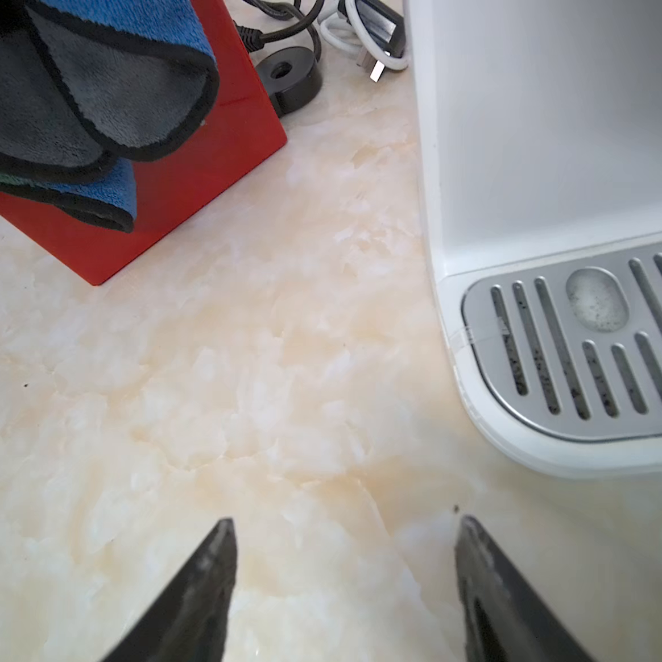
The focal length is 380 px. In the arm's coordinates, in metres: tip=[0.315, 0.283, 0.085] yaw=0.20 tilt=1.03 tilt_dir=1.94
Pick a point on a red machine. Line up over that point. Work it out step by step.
Red machine: at (241, 133)
Spot straight below the gripper: (395, 557)
Error right in the image ≈ -0.086 m
Error up in the image ≈ 0.240 m
Image right, in the arm's axes = (cos(yaw), sin(yaw)) = (cos(0.20), sin(0.20)) = (0.980, 0.199)
Image up, in the arm's axes = (-sin(yaw), cos(yaw)) = (-0.199, 0.980)
Move = error right × image right + error up × image up = -0.086 × (0.980, 0.199) + 0.240 × (-0.199, 0.980) = (-0.132, 0.218) m
Goal = tip + move = (0.315, 0.283) + (-0.132, 0.218) = (0.183, 0.501) m
Distance to move = √((-0.132)² + 0.218²) = 0.255 m
Lined up already (within 0.02 m)? 0.255 ≥ 0.02, so no
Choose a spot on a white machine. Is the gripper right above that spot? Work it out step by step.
White machine: at (625, 349)
Spot straight below the gripper: (395, 557)
Error right in the image ≈ 0.096 m
Error up in the image ≈ 0.062 m
Image right, in the arm's axes = (cos(yaw), sin(yaw)) = (cos(0.20), sin(0.20)) = (0.980, 0.199)
Image up, in the arm's axes = (-sin(yaw), cos(yaw)) = (-0.199, 0.980)
Move = error right × image right + error up × image up = 0.096 × (0.980, 0.199) + 0.062 × (-0.199, 0.980) = (0.082, 0.080) m
Goal = tip + move = (0.315, 0.283) + (0.082, 0.080) = (0.397, 0.363) m
Distance to move = √(0.082² + 0.080²) = 0.115 m
Lined up (within 0.02 m)? 0.115 ≥ 0.02, so no
